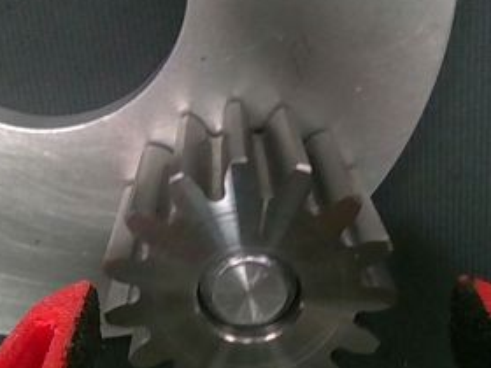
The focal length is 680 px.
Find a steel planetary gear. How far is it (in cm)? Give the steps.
Position in the image: (249, 249)
Endpoints: (119, 218), (391, 300)
Apparent size = √((391 − 119)² + (300 − 218)²) = 284 px
Physical size ≈ 3.9 cm
Distance = focal length × physical size ÷ apparent size = 680 × 3.9 ÷ 284 = 9.3 cm
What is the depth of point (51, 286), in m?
0.124
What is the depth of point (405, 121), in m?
0.112
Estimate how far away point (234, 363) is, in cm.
10.0
